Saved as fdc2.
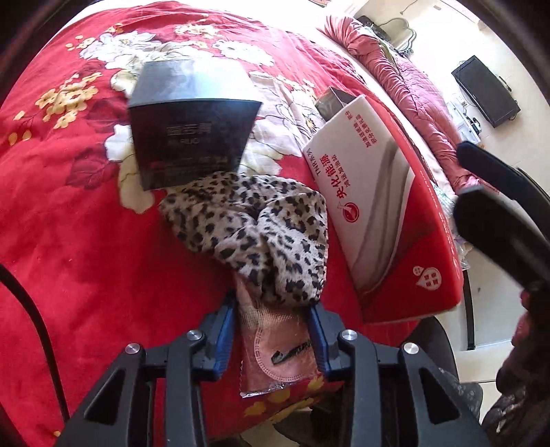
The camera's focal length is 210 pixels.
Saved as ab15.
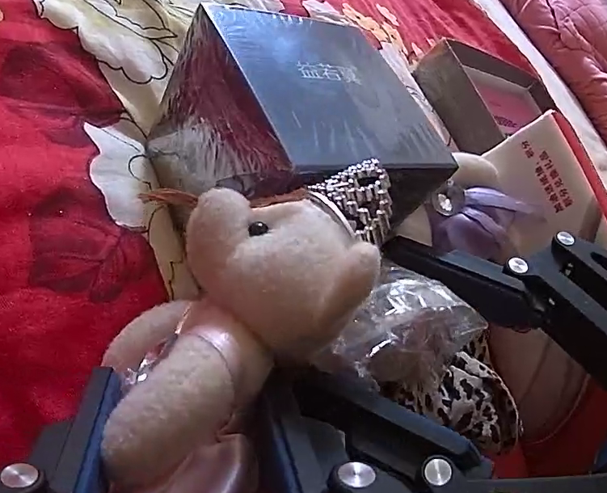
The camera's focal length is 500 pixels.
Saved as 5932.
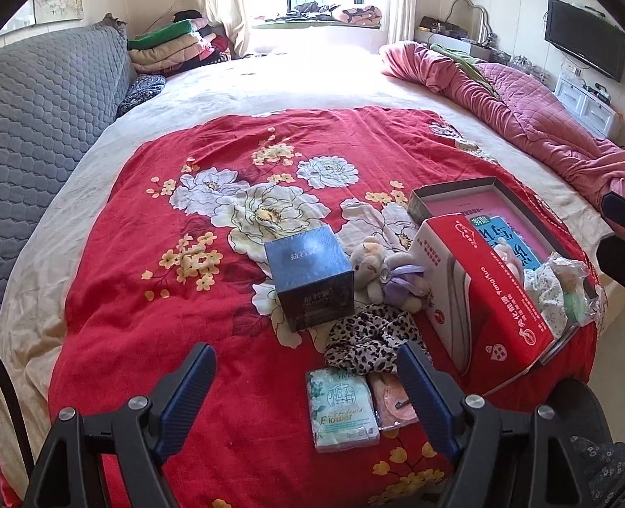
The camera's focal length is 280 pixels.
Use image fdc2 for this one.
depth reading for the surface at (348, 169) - 153 millimetres
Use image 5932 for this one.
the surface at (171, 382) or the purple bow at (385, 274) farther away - The purple bow at (385, 274)
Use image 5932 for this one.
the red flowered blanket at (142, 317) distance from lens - 283 millimetres
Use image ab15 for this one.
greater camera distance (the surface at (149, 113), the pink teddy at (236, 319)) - The surface at (149, 113)
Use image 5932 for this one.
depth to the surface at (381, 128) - 594 millimetres
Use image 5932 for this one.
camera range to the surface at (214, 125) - 575 millimetres
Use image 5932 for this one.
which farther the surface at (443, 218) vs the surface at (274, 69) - The surface at (274, 69)
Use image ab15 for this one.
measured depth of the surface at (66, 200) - 143 millimetres
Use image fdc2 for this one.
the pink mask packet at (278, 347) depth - 98 millimetres
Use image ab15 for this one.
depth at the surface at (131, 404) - 86 millimetres
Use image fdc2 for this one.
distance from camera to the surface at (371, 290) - 155 millimetres
